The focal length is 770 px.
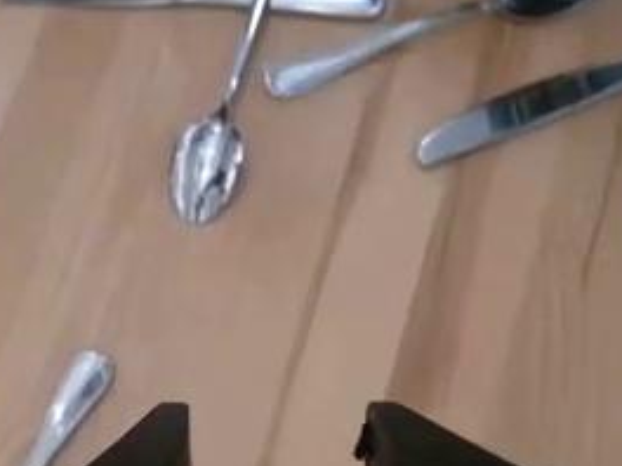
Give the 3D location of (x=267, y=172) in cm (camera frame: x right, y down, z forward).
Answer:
(-2.3, -3.0, 39.2)

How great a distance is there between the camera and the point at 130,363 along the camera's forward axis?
1.183 ft

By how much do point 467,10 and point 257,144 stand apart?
0.419 feet

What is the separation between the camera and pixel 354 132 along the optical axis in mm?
399

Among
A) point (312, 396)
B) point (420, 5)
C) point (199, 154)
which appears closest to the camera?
point (312, 396)

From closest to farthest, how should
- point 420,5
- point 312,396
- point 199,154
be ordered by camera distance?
point 312,396
point 199,154
point 420,5

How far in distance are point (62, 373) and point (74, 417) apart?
0.02 metres

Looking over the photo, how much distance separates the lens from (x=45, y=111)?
40.7 centimetres

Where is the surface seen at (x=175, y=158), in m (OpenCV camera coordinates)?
(-0.070, -0.038, 0.393)

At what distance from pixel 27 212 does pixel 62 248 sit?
0.095ft

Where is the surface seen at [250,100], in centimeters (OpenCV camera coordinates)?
(-3.3, -6.9, 40.6)

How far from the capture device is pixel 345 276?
0.37m

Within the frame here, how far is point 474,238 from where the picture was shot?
1.244 ft

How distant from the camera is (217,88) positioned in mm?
409

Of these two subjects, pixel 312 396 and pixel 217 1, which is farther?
pixel 217 1

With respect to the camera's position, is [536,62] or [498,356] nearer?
[498,356]

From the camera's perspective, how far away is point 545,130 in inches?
15.61

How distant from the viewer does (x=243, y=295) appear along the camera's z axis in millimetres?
371

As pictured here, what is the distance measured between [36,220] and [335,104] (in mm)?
166

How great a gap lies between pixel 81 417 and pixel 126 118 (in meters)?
0.16

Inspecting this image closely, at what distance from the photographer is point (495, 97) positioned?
40.0 centimetres

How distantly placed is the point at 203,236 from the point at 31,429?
0.419 feet
